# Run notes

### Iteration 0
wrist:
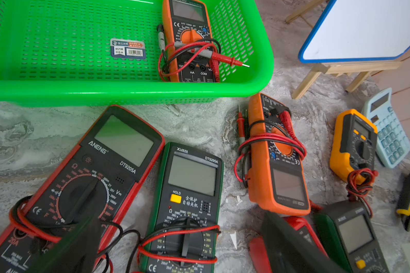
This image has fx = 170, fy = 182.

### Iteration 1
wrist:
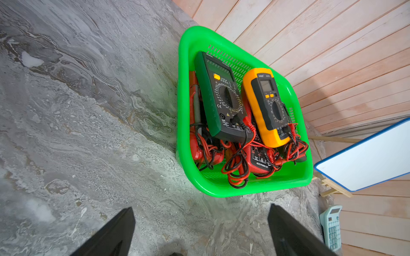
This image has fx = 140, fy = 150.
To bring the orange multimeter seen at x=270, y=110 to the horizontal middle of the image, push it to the left.
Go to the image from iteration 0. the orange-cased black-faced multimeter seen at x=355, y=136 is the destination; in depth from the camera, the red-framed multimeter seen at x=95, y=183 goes farther
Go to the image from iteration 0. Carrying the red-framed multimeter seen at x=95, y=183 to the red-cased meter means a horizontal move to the right in the frame.
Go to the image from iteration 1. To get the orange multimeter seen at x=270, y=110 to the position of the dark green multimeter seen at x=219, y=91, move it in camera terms 8.9 centimeters to the left, 2.8 centimeters up and 1.5 centimeters back.
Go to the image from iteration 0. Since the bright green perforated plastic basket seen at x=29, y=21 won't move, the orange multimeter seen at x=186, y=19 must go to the left in the image to meet it.
